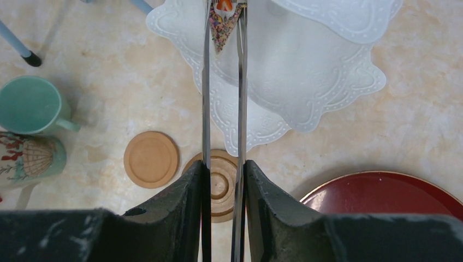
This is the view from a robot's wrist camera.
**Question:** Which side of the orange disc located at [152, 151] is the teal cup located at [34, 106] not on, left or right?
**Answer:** Right

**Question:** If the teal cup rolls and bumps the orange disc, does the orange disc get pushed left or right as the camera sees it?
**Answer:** Right

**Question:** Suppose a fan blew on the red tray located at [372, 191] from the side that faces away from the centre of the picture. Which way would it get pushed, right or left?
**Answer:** Left

